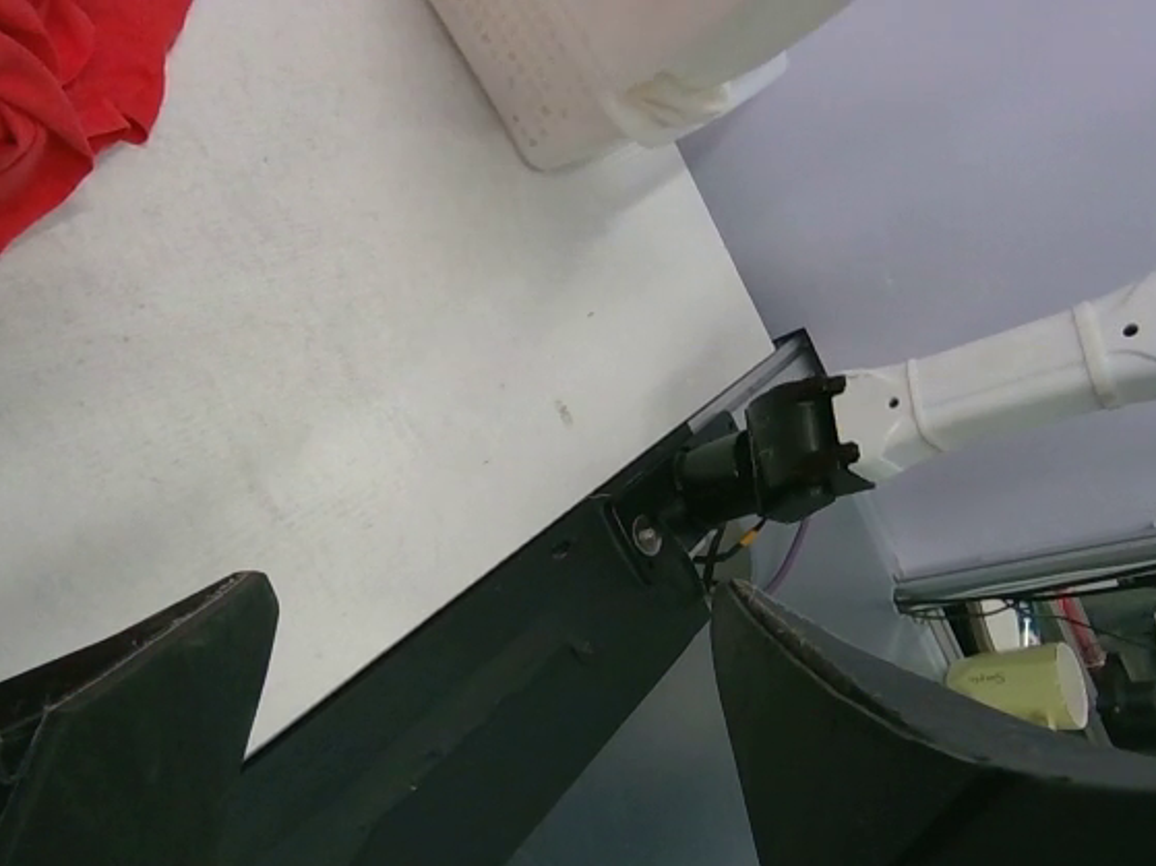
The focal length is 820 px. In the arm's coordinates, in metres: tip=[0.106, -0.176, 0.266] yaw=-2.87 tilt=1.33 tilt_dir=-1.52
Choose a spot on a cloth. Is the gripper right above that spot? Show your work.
Cloth: at (9, 89)
Where the gripper would land: (92, 707)
Gap right in the picture ≈ -0.089 m
Gap up in the picture ≈ 0.214 m
Picture right, in the arm's axes = (cos(yaw), sin(yaw)) = (cos(-2.87), sin(-2.87)) = (-0.963, -0.268)
Picture up, in the arm's axes = (-sin(yaw), cos(yaw)) = (0.268, -0.963)
Move = gap right × picture right + gap up × picture up = -0.089 × (-0.963, -0.268) + 0.214 × (0.268, -0.963) = (0.143, -0.182) m
Target = tip + move = (0.106, -0.176) + (0.143, -0.182) = (0.249, -0.358) m
Distance to move = √(0.143² + (-0.182)²) = 0.231 m
Lined up (within 0.02 m)? 0.231 ≥ 0.02, so no
